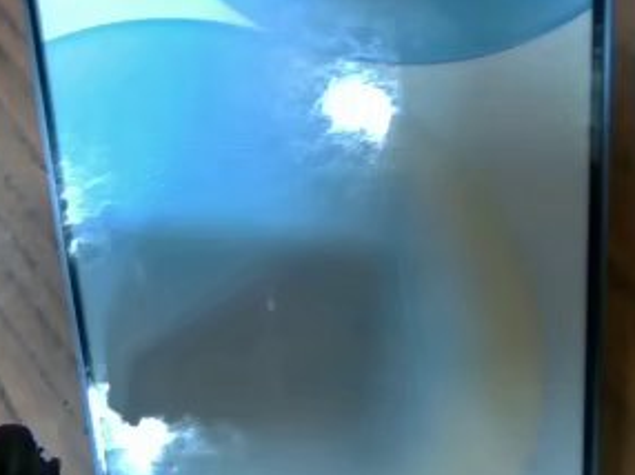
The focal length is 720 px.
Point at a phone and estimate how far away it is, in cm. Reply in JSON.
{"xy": [318, 43], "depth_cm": 9.2}
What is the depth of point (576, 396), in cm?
10.1
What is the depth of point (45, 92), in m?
0.098
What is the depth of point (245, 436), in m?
0.106
